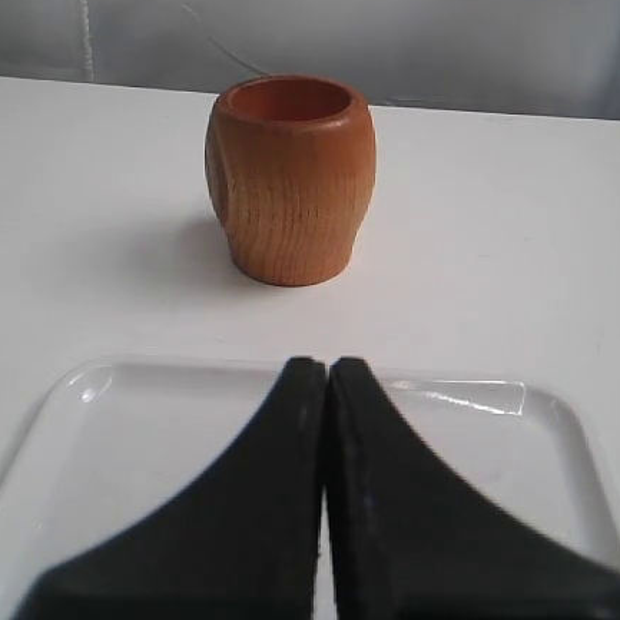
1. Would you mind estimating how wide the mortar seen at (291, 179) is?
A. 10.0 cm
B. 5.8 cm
A. 10.0 cm
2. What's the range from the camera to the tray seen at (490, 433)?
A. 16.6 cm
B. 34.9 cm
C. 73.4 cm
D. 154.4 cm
B. 34.9 cm
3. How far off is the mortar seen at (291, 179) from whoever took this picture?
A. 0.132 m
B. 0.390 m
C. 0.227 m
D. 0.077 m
B. 0.390 m
